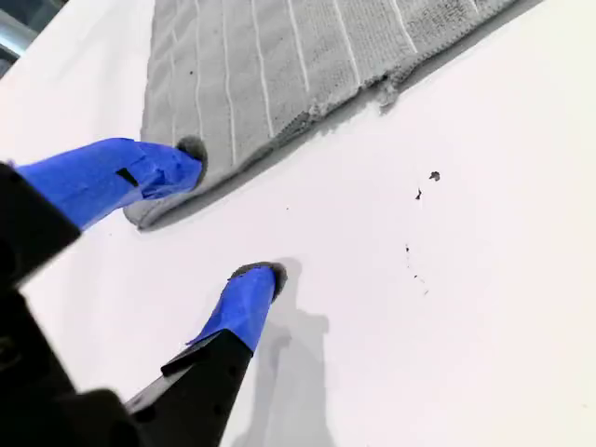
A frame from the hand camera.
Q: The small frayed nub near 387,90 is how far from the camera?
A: It's 171 millimetres away.
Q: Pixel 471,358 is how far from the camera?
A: It's 119 millimetres away.
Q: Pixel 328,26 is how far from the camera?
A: It's 205 millimetres away.
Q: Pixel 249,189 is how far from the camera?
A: It's 203 millimetres away.
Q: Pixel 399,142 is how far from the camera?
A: It's 161 millimetres away.
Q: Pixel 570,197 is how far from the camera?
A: It's 119 millimetres away.
